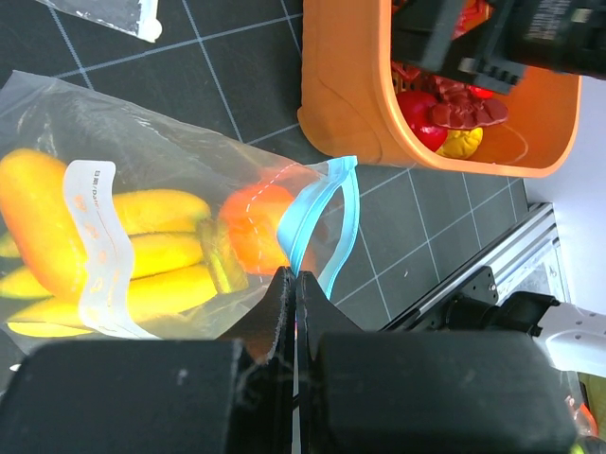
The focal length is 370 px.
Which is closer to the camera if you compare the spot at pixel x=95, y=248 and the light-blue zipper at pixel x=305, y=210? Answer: The light-blue zipper.
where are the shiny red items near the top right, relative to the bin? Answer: They're inside the orange bin.
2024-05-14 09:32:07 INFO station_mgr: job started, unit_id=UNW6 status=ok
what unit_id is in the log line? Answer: The unit_id is UNW6.
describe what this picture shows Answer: A robot's dark gripper is at the edge of a clear zip bag holding yellow and orange toy-like produce on a dark gridded surface, with another gripper over an orange bin of red and yellow items.
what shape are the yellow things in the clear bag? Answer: long and curved, like bananas
